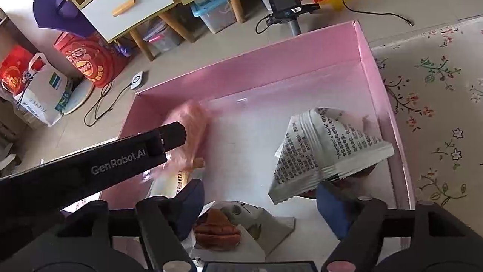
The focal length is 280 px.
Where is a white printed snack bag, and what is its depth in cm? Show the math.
Pixel: (321, 147)
Opposite edges: (307, 111), (334, 179)
Span in pixels = √((334 - 307)² + (179 - 111)²) = 73 px
Actual span ≈ 4.4 cm
Distance = focal length × actual span / span in pixels = 280 × 4.4 / 73 = 16.9 cm
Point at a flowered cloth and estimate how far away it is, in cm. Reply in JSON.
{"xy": [474, 91], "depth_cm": 18.3}
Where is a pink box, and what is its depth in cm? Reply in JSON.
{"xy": [252, 92], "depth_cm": 28.1}
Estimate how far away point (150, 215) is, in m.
0.08
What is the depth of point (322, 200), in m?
0.12
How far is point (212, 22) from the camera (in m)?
1.02
